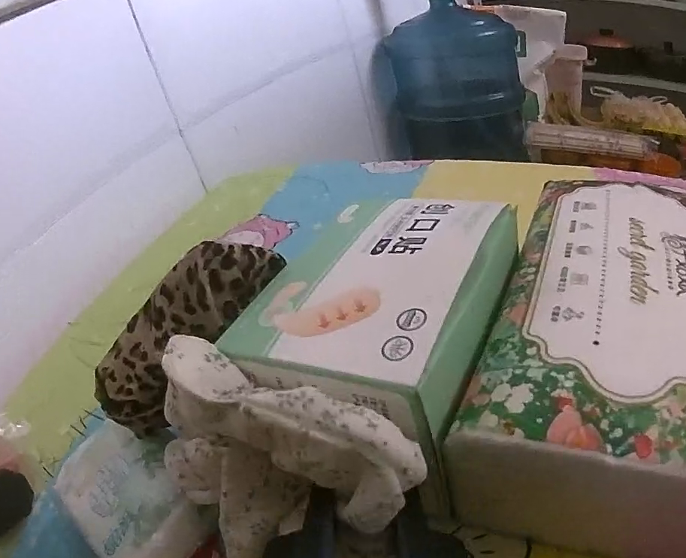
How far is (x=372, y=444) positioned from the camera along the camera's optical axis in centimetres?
8.0

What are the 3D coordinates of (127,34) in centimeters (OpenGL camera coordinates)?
(-20.9, 25.2, -37.4)

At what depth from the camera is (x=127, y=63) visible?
380mm

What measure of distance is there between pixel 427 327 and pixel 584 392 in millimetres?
37

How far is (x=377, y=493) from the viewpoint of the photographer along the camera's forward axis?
83 mm

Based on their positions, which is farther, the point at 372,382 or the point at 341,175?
the point at 341,175

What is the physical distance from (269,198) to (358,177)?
0.248 ft

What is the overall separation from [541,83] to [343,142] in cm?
68.5

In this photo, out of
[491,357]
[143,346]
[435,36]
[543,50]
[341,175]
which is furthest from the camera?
[543,50]

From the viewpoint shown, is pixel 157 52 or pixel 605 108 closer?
pixel 157 52

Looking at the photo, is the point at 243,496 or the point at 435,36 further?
the point at 435,36

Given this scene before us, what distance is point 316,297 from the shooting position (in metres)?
0.12

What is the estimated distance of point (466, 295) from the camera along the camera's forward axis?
0.11m

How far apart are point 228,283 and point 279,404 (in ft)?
0.20

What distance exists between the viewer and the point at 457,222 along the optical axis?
0.13m

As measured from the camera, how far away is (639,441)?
72 millimetres

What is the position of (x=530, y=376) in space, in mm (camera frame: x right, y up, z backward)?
(41, -20, -92)

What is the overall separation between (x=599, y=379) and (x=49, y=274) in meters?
0.38

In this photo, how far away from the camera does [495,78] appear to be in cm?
80.1

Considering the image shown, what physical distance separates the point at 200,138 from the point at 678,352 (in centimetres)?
48.9

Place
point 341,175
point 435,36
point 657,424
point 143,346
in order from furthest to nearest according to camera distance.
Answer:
point 435,36, point 341,175, point 143,346, point 657,424

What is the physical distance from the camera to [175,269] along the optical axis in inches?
5.44

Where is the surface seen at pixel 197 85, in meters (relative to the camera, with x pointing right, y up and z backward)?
(-0.160, 0.221, -0.465)
